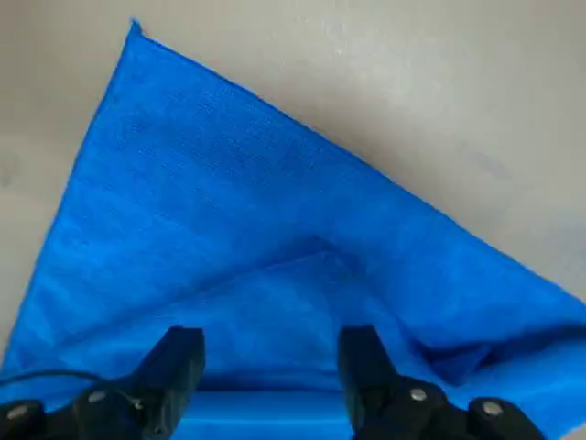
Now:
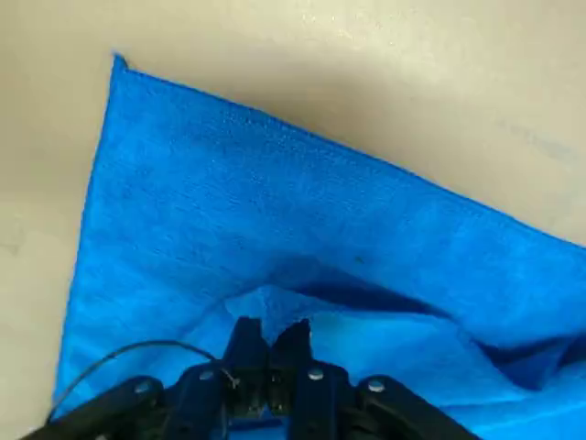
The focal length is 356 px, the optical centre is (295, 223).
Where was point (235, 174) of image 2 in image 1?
[221, 144]
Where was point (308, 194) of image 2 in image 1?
[281, 172]
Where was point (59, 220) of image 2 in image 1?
[53, 161]
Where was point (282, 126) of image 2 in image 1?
[268, 107]
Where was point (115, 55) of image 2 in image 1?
[133, 20]
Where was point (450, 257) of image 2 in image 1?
[399, 250]
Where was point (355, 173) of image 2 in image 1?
[325, 160]
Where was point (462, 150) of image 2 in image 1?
[419, 155]
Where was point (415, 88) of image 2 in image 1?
[385, 94]
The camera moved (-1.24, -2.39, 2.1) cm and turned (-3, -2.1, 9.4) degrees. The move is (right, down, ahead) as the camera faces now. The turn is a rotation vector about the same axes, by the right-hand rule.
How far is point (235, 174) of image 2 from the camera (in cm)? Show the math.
Same point in image 1: (221, 144)
Lens distortion: small
With the camera's turn undone = (221, 144) rotated by (3, 2.1, -9.4) degrees = (220, 137)
Disparity in y = 137 − 174 = -37 px
Pixels from centre = 137 − 223 = -86 px
Depth = (focal length × move down − pixels from centre × move ahead) ÷ disparity = (356 × (-2.39) − (-86) × 2.1) ÷ (-37) = (-850.84 − (-180.6)) ÷ (-37) = -670.24 ÷ (-37) = 18.1 cm
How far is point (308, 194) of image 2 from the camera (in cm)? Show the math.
Same point in image 1: (281, 172)
Lens distortion: small
With the camera's turn undone = (281, 172) rotated by (3, 2.1, -9.4) degrees = (284, 155)
Disparity in y = 155 − 194 = -39 px
Pixels from centre = 155 − 223 = -68 px
Depth = (focal length × move down − pixels from centre × move ahead) ÷ disparity = (356 × (-2.39) − (-68) × 2.1) ÷ (-39) = (-850.84 − (-142.8)) ÷ (-39) = -708.04 ÷ (-39) = 18.2 cm
